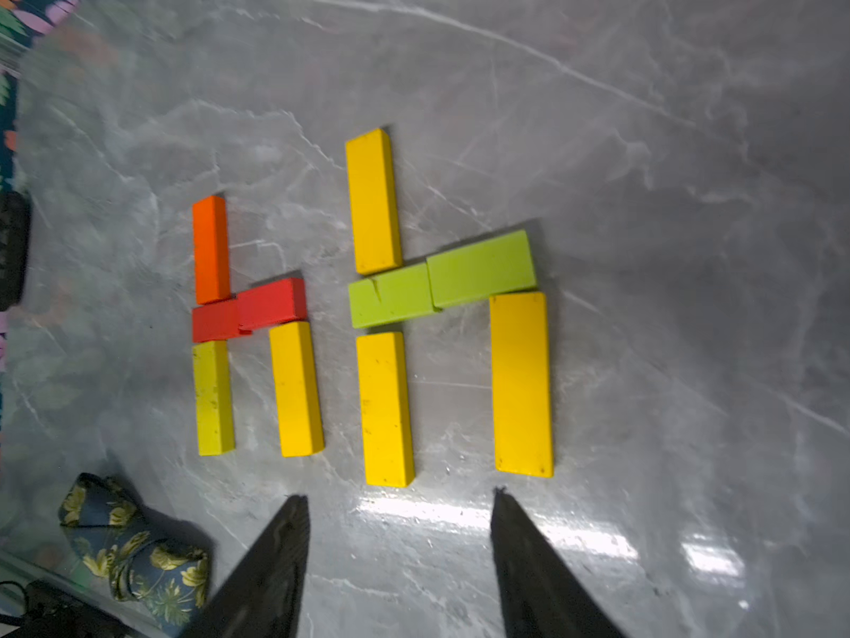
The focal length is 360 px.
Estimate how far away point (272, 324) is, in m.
0.287
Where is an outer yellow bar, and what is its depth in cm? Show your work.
Location: (293, 366)
Endpoints: (276, 391), (316, 386)
Span in the image = √((316 − 276)² + (391 − 386)²) = 40 px
True span ≈ 3.1 cm
Depth = focal length × true span / span in the image = 360 × 3.1 / 40 = 27.9 cm
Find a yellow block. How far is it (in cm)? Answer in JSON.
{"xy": [523, 439], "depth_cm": 19.1}
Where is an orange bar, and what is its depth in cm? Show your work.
Location: (208, 211)
Endpoints: (208, 197), (213, 301)
Span in the image = √((213 − 208)² + (301 − 197)²) = 104 px
True span ≈ 8.8 cm
Depth = focal length × true span / span in the image = 360 × 8.8 / 104 = 30.5 cm
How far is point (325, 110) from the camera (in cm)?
28.0
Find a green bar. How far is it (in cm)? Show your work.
Location: (487, 269)
Endpoints: (430, 281), (531, 258)
Span in the image = √((531 − 430)² + (281 − 258)²) = 104 px
True span ≈ 5.8 cm
Depth = focal length × true span / span in the image = 360 × 5.8 / 104 = 20.1 cm
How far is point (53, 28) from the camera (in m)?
0.526
